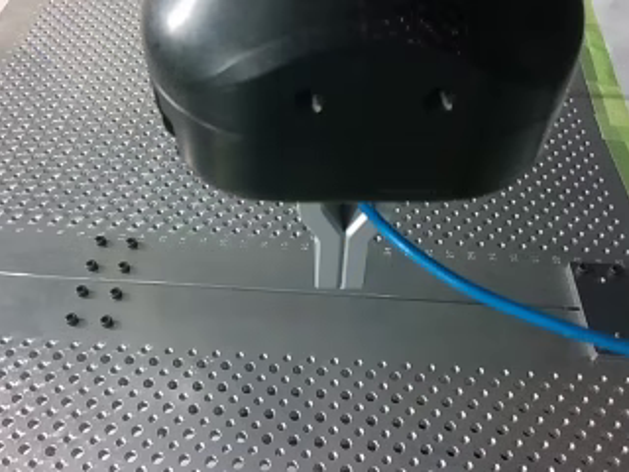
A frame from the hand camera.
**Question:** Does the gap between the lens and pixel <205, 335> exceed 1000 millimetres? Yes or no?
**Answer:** No

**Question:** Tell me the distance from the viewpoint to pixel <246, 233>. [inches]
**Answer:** Approximately 23.2 inches

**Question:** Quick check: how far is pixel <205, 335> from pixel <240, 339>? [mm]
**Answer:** Approximately 31 millimetres

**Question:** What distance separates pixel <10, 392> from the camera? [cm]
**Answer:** Approximately 46.7 centimetres

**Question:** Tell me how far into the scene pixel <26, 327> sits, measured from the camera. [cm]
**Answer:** Approximately 50.6 centimetres

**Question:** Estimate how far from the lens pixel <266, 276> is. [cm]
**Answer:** Approximately 55.4 centimetres

